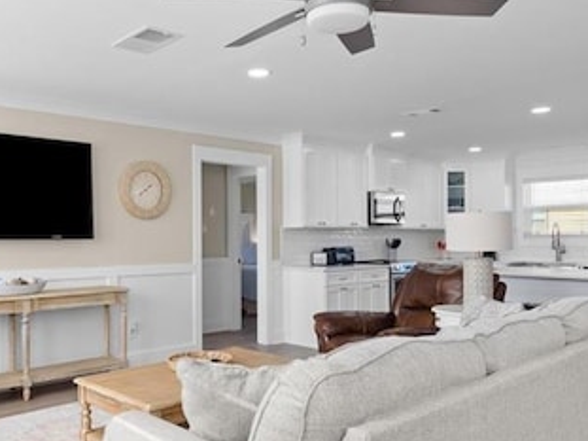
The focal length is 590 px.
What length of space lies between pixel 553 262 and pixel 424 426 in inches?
293

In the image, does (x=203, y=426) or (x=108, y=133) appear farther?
(x=108, y=133)

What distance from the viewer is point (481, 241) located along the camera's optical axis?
12.2ft

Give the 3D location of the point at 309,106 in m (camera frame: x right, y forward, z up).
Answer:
(0.11, 5.33, 1.02)

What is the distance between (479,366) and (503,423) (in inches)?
6.8

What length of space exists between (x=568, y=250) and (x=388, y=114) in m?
3.96

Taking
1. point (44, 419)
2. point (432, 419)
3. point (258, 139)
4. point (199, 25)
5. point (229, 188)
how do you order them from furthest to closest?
point (229, 188), point (258, 139), point (44, 419), point (199, 25), point (432, 419)

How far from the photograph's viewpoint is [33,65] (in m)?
3.76

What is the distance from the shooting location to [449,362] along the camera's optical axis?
5.71 ft

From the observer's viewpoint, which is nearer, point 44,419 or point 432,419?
point 432,419

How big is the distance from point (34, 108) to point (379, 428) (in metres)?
4.33

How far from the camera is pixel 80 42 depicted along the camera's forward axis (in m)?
3.35

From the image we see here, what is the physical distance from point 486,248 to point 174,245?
3135mm

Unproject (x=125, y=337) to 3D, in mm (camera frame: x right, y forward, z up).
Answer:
(-1497, 5001, -1036)

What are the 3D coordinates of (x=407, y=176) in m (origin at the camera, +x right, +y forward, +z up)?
(1.51, 8.36, 0.60)

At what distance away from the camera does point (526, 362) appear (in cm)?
206

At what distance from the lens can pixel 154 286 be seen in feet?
18.3

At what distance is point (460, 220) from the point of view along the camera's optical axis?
149 inches

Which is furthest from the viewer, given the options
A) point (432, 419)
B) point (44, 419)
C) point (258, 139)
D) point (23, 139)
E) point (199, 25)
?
point (258, 139)

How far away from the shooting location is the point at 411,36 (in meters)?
3.51

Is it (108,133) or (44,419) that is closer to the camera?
(44,419)

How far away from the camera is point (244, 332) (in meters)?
7.47

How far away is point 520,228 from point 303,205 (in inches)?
140
